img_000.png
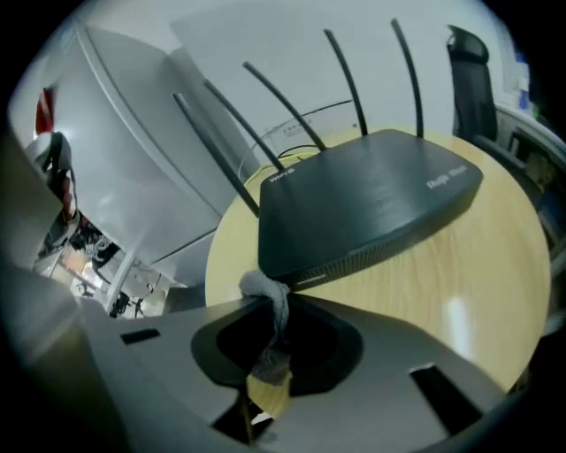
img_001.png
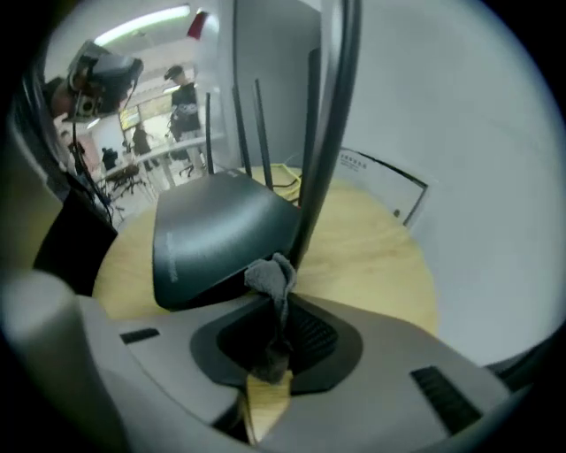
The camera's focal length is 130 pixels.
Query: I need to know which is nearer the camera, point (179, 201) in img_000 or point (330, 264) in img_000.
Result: point (330, 264) in img_000
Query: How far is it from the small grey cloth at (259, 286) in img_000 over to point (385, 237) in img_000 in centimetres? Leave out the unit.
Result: 10.0
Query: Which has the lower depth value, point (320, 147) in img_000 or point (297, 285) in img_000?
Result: point (297, 285) in img_000
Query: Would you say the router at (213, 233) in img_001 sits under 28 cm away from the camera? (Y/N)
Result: Y
